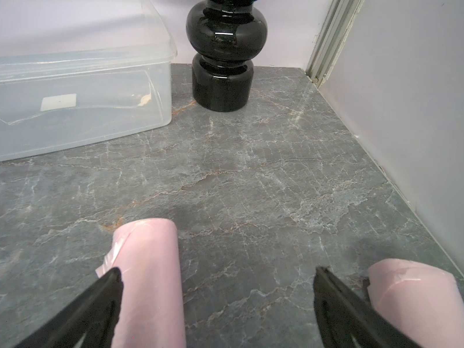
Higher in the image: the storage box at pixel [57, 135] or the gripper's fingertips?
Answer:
The storage box at pixel [57, 135]
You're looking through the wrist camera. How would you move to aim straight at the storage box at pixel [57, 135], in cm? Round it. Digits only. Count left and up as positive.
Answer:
(17, 3)
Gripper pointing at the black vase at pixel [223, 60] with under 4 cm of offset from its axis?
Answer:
No
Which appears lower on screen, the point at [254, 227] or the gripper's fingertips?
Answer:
The gripper's fingertips
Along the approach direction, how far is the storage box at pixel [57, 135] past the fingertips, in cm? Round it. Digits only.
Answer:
14
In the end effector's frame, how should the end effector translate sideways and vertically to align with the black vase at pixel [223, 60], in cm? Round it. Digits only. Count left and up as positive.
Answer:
(-1, 9)
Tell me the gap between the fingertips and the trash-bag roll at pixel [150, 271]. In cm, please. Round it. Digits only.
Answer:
5
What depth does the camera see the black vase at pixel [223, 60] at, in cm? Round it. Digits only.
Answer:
24
